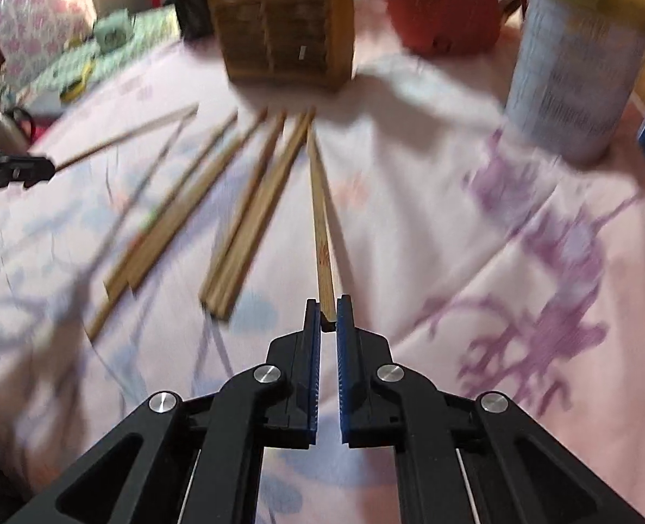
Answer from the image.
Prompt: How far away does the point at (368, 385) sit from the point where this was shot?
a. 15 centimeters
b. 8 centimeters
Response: b.

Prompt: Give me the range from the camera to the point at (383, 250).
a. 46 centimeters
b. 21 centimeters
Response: b.

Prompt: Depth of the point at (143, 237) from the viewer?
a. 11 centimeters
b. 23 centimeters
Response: b.

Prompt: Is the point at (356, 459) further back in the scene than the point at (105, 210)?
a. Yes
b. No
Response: b.

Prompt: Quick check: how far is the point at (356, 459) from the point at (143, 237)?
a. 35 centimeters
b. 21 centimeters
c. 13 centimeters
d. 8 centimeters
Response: b.

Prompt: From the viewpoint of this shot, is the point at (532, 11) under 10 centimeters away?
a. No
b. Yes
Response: a.

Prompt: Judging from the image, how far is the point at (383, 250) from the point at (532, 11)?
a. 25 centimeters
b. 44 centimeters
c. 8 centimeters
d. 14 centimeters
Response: a.

